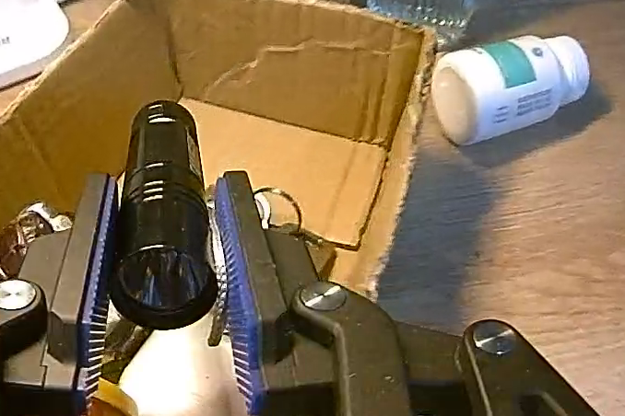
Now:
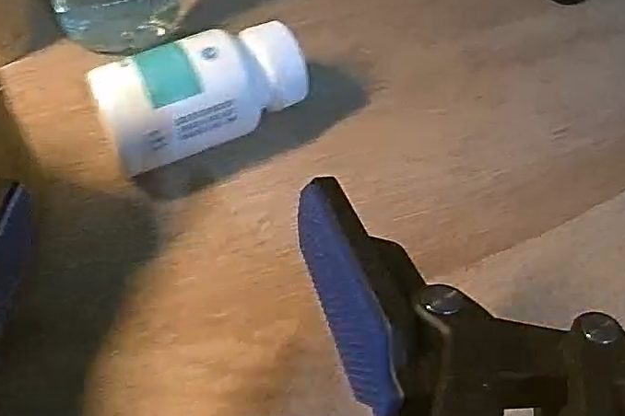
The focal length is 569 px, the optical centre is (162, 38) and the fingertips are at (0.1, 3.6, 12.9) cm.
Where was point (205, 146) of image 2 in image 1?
[522, 125]
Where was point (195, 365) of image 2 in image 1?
[529, 290]
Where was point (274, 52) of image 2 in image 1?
[572, 58]
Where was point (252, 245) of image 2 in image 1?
[553, 204]
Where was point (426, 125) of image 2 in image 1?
out of view
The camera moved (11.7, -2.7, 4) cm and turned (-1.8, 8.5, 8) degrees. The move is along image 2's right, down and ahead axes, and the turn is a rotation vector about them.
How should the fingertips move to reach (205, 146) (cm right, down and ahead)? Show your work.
Match in image 1: (522, 125)
Lens distortion: too large to triangulate
Depth by eye ~ 20.3 cm
Right of the camera = (x - centre x) * depth / focal length = (205 - 162) * 20.3 / 569 = 1.5 cm
Down from the camera = (y - centre y) * depth / focal length = (146 - 38) * 20.3 / 569 = 3.9 cm
Offset = (right, down, depth) - fingertips = (1.5, 3.9, 20.3) - (0.1, 3.6, 12.9) = (1.4, 0.3, 7.4) cm
Between the fingers? no
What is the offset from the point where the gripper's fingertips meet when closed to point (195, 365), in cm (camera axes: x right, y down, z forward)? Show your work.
Match in image 1: (529, 290)
Lens distortion: too large to triangulate
Depth by eye ~ 15.4 cm
Right of the camera ~ 1.0 cm
Down from the camera ~ 10.1 cm
Offset = (right, down, depth) - fingertips = (1.0, 10.1, 15.4) - (0.1, 3.6, 12.9) = (0.9, 6.5, 2.5) cm
Between the fingers? no
